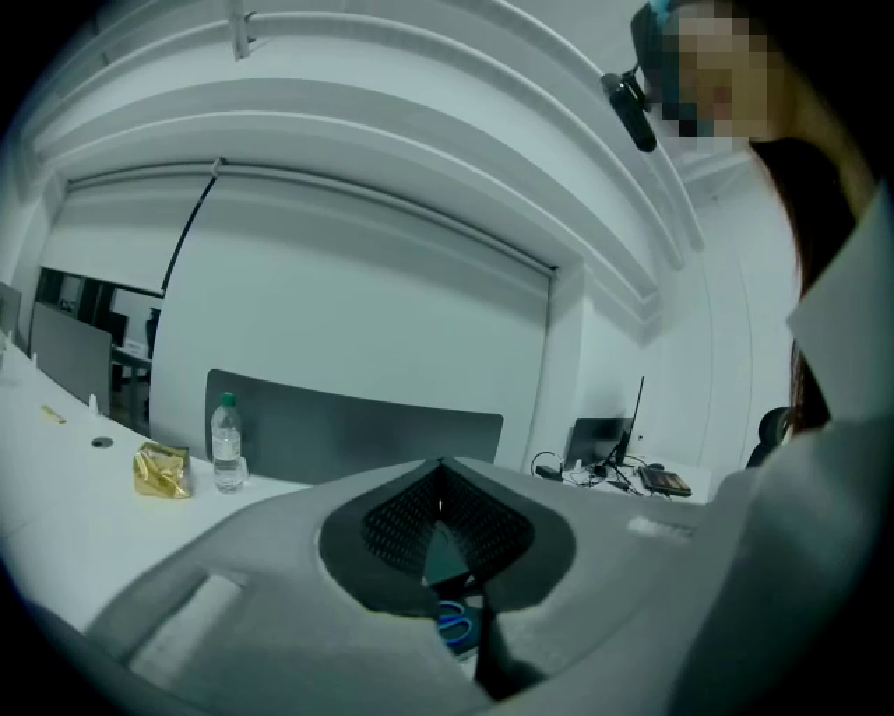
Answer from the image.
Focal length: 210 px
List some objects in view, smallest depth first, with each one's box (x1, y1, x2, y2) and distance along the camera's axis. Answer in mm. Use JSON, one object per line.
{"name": "grey desk divider", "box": [205, 369, 503, 484], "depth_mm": 426}
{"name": "white roller blind", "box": [151, 176, 548, 468], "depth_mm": 656}
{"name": "black computer monitor", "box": [564, 418, 631, 466], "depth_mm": 862}

